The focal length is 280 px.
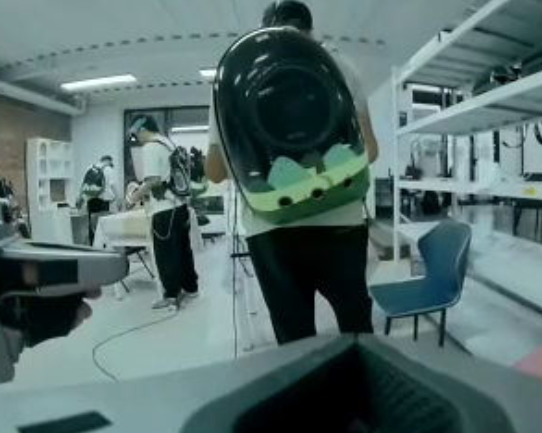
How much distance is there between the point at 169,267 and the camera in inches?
98.44

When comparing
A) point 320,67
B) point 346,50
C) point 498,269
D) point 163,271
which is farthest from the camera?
point 346,50

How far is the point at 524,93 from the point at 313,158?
979mm

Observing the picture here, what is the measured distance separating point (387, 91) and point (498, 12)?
13.268 ft

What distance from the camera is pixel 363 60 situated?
342.5cm

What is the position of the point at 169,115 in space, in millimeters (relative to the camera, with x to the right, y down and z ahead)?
(-1745, -1623, 4621)

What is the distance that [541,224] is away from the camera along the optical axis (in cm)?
232.1

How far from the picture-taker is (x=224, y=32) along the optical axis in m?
3.232

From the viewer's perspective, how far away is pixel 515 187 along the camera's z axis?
0.806 metres

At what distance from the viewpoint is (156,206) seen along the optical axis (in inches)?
95.12

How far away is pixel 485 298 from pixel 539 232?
6.300 feet

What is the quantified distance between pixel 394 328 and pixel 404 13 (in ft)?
10.398

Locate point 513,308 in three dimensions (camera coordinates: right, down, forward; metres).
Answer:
(1.478, 0.631, 1.294)

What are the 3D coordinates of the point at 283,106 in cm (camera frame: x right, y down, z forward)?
(1.7, -20.0, 49.5)

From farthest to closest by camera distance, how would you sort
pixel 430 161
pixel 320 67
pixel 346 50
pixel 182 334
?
pixel 430 161 → pixel 346 50 → pixel 182 334 → pixel 320 67

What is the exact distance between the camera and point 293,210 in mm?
574

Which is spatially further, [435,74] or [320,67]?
[435,74]

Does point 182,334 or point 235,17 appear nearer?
point 182,334

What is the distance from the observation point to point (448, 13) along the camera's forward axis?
6.288 feet

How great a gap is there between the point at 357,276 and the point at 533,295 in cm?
70.2

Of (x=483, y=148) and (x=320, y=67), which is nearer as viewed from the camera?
(x=320, y=67)

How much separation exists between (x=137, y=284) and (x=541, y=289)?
3493 mm

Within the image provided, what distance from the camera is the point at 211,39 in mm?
3386
